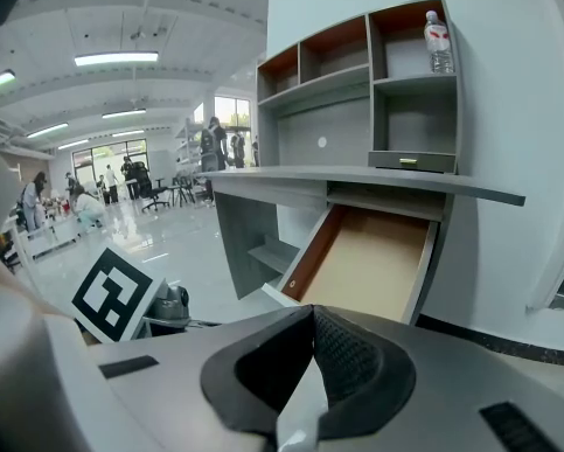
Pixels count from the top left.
Seen from the camera, which is farther off, pixel column 433, row 171 or pixel column 357, row 353?
That's pixel column 433, row 171.

distance from pixel column 321, row 313 to pixel column 232, row 113?
Around 425.2 cm, point to point.

How far off is pixel column 232, row 113 from whoever took this picture?
Estimated at 340.2 cm.

How much more distant than pixel column 348, row 349 is pixel column 404, row 241?
Around 17.8 cm, I think.

dist pixel column 433, row 171 to pixel column 357, row 353?
About 45.8 cm, straight-line.

Going by depth from the camera, is pixel column 402, row 259 the nearer one relative to pixel column 321, row 313?
No

